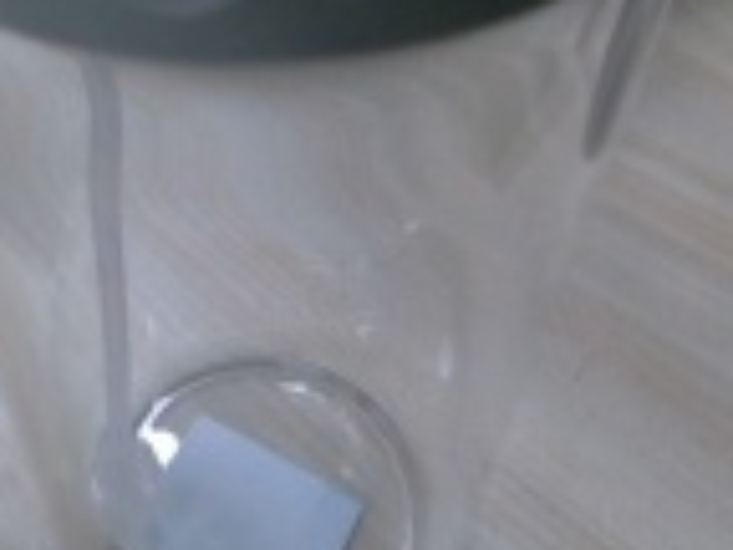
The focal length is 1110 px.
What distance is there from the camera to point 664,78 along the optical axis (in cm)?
22.7

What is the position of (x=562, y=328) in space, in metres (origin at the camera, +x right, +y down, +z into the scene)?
(0.032, 0.009, 0.191)

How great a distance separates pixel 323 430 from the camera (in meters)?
0.18

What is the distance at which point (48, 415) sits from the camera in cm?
17.3

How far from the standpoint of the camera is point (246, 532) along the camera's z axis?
0.16 meters

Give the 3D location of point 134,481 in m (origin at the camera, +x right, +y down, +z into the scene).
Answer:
(-0.036, 0.032, 0.167)

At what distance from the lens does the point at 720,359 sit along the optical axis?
0.19 meters

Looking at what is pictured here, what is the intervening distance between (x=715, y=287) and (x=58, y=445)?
11.4 cm

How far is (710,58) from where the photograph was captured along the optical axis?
23.2 cm

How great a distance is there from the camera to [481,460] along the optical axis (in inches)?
6.87

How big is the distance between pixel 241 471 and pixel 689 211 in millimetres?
95

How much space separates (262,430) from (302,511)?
0.051ft

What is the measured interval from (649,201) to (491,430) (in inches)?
2.27

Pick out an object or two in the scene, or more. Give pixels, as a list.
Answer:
- bottle [251,297]

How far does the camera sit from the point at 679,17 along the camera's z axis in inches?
9.35
